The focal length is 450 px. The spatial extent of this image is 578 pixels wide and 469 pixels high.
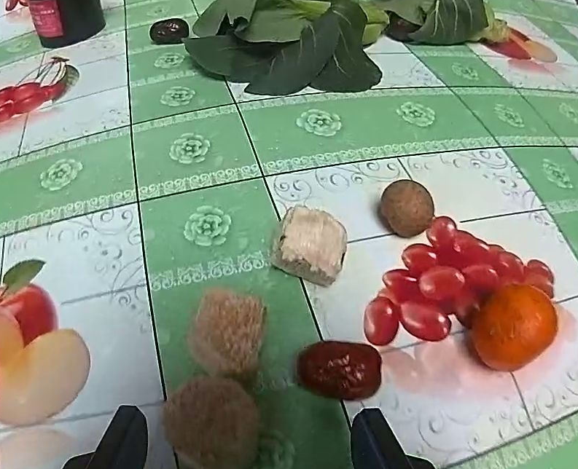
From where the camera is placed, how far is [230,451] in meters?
0.116

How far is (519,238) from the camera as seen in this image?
19.4cm

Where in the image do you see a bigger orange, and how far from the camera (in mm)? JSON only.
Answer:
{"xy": [516, 325], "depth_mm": 134}

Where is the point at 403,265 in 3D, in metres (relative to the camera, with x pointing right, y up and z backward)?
(0.047, -0.012, -0.180)

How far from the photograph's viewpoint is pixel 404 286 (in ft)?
0.571

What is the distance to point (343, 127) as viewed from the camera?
0.771 feet

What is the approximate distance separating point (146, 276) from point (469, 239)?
140 millimetres

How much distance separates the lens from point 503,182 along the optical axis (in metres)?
0.217

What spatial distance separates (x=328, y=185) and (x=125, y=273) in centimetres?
9.8

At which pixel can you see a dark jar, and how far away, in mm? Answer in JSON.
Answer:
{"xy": [60, 7], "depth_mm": 283}

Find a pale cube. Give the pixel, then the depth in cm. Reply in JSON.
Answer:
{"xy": [312, 244], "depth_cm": 15.8}

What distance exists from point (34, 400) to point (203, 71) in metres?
0.216

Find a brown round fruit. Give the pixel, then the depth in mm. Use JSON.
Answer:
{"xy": [408, 207], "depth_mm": 176}

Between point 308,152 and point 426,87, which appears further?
point 426,87

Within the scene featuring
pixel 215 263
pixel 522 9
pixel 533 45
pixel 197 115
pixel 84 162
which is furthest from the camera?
pixel 522 9

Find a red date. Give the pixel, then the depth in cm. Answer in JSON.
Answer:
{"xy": [339, 369], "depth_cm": 13.6}

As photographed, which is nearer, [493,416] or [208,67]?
[493,416]

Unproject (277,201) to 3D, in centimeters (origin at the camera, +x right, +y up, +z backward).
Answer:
(-0.5, 1.5, -20.0)

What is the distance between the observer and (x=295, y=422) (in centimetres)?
13.9

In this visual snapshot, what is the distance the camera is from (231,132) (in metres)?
0.229

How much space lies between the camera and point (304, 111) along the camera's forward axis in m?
0.242

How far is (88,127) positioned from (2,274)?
102mm
